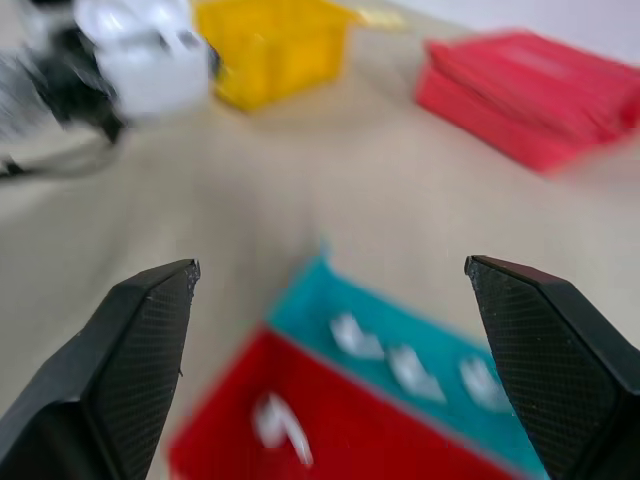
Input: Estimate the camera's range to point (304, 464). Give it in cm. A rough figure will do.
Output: 19 cm
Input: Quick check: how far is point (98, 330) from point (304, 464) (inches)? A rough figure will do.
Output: 6 in
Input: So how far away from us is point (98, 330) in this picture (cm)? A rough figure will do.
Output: 6 cm
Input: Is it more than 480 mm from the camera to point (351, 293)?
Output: no
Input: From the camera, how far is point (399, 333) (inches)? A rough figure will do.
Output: 10 in
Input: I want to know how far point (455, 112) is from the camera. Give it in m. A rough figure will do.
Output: 0.45 m
